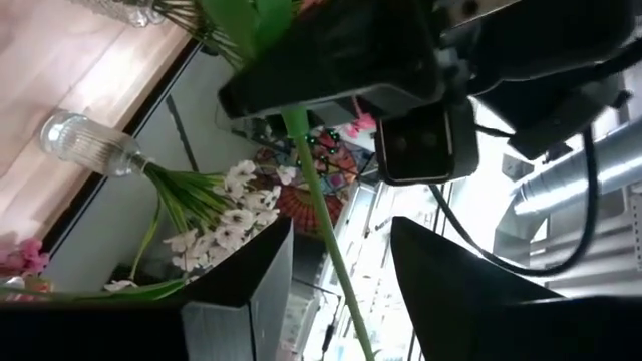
Considering only the image's vertical axis, the way the white flower at (237, 217) lies from the vase at (85, 143) is down.
Which way the white flower at (237, 217) moves to reach the vase at (85, 143), left or right in the image: left.
To avoid the green stalk at (295, 116), the gripper should sidestep right.
Distance to the camera of the white flower at (237, 217), compared with the green stalk at (295, 116): farther.
Pushing the vase at (85, 143) to the green stalk at (295, 116) moves it, in depth from the camera, closer
Vertical direction of the green stalk at (295, 116) from the white flower at (237, 217) in the frame: up
